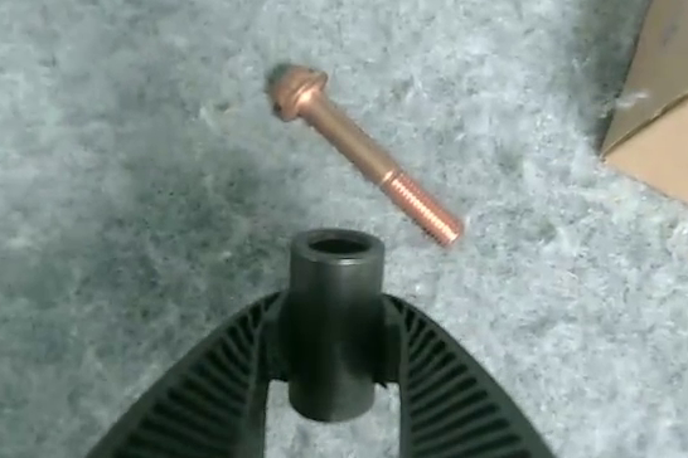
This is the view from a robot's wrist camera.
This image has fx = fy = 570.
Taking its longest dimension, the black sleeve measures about 1.6 inches.
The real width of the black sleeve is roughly 0.9 inches.
